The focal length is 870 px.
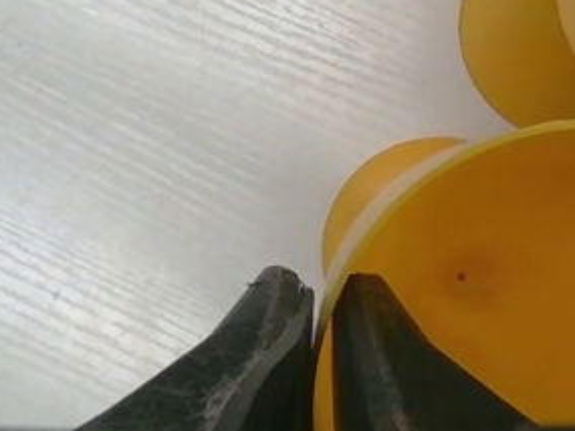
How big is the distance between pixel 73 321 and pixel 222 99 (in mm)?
88

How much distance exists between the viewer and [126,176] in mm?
287

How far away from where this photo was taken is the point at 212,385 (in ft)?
0.306

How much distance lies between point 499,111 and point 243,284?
10.3 cm

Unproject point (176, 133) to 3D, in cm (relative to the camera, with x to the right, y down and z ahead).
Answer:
(-3.6, -2.7, 28.6)

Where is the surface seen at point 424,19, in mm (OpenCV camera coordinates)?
(45, -65, 281)

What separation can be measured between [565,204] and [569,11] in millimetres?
37

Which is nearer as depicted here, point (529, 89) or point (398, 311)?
point (398, 311)

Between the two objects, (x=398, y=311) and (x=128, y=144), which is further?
(x=128, y=144)

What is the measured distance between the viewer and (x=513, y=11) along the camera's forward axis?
10.96 inches

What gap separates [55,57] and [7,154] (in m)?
0.035

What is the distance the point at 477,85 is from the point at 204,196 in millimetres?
97

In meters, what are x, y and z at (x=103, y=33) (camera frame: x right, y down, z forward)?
(-0.059, -0.059, 0.283)

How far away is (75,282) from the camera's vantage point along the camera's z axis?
0.956 feet

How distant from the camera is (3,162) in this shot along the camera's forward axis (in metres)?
0.287

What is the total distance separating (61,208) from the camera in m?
0.289

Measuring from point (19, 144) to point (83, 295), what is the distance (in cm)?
5.4

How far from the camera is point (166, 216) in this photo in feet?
0.947

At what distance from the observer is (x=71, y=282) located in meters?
0.291

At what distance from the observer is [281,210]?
0.946 ft
